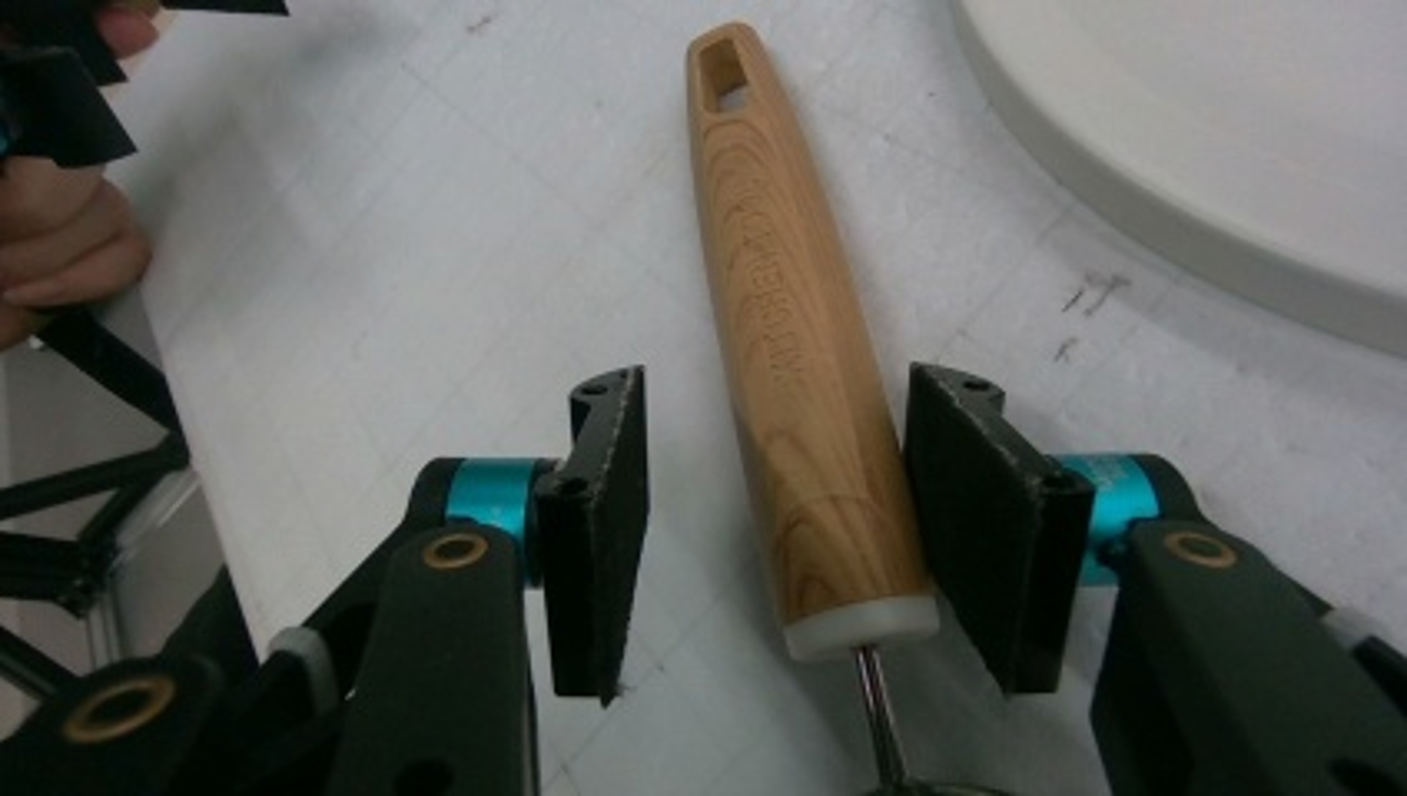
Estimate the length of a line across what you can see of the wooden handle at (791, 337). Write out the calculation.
Actual size ~ 2.2 cm
Endpoints: (725, 353), (860, 322)
Size in the image = sqrt((860 - 725)**2 + (353 - 322)**2) = 139 px
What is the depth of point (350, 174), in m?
0.217
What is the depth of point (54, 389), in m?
1.688
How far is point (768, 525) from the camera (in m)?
0.106
